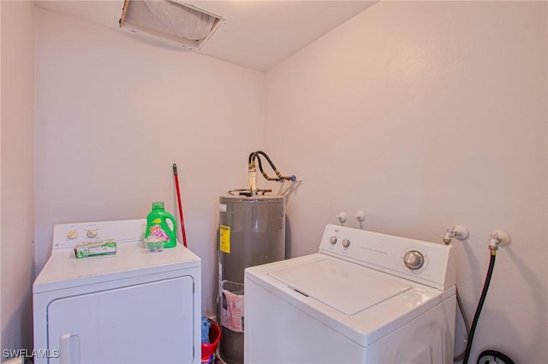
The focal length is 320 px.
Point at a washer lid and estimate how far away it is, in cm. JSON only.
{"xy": [340, 284], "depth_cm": 122.8}
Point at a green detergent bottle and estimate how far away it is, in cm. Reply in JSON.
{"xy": [162, 225], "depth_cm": 175.6}
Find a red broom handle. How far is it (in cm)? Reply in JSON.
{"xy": [180, 204], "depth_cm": 201.6}
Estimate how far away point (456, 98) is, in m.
1.330
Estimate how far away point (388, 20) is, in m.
1.570
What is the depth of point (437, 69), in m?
1.390
